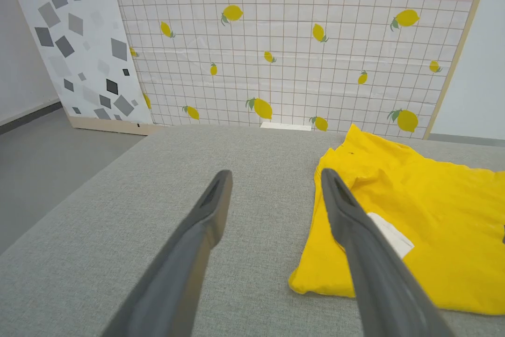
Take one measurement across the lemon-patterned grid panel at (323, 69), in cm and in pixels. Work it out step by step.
Real size ≈ 124.6 cm
Edges: (137, 69), (450, 69)
Apparent size = 450 - 137 = 313 px
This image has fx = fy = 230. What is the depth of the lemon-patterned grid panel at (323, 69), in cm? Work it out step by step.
Depth = focal length * real size / apparent size = 230 * 124.6 / 313 = 91.6 cm
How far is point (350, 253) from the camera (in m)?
0.07
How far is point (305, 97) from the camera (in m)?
0.93
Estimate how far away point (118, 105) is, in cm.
113.9
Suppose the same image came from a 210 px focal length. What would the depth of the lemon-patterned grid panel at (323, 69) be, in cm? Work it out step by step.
Depth = focal length * real size / apparent size = 210 * 124.6 / 313 = 83.6 cm
